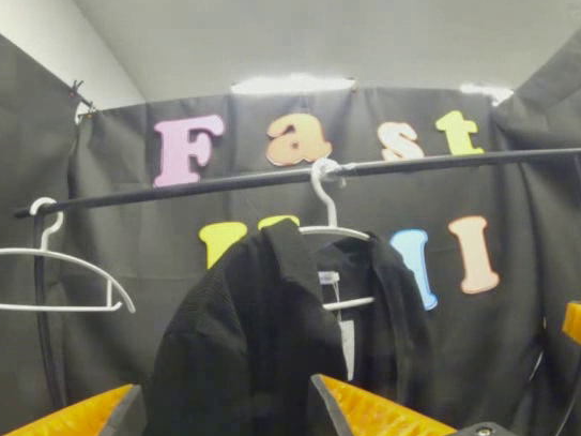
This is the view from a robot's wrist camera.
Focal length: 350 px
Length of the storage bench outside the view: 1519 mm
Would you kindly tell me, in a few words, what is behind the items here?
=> A black fabric backdrop.
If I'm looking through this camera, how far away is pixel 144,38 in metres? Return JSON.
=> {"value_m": 2.30}
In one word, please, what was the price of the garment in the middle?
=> Unknown
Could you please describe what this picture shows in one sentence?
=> A dark garment hangs on a white hanger from a black rail, beside an empty white hanger, with colourful letters on a black fabric backdrop and orange gripper parts at the bottom edge.
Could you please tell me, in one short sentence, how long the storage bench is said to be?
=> The storage bench is said to be 1519 mm long.
